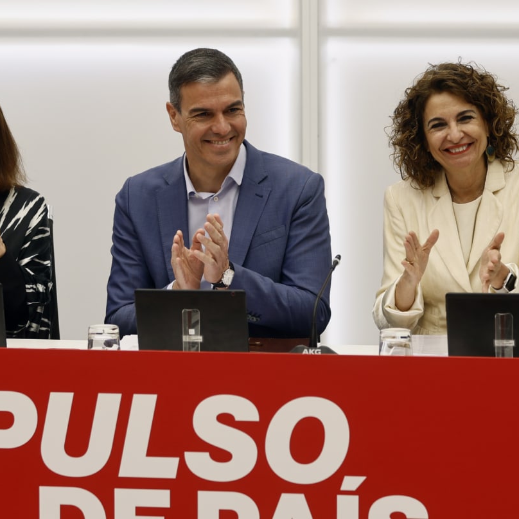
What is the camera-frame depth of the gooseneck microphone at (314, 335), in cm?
415.6
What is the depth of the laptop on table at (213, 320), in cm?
389.1
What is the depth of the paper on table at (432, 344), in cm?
457.8
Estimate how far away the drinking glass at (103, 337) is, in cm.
416.4
